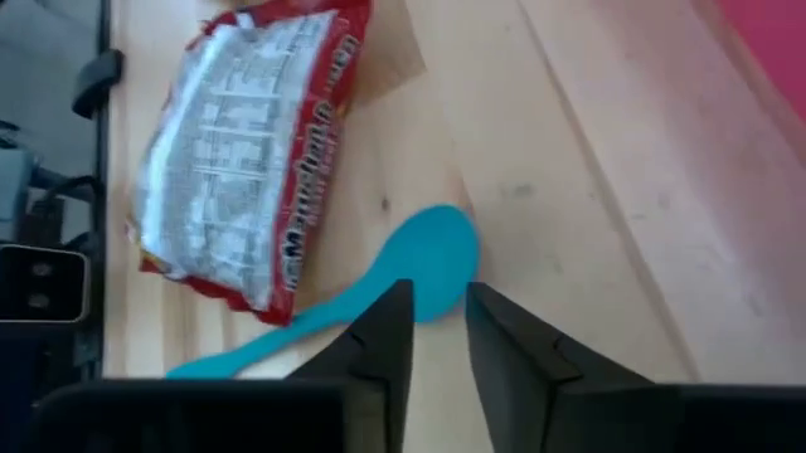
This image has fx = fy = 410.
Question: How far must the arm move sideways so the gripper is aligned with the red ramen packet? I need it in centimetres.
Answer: About 7.6 cm to the left, I think.

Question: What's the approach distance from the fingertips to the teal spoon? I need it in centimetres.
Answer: Roughly 3.8 cm.

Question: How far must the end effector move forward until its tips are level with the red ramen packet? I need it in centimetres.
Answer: Estimated 5.8 cm.

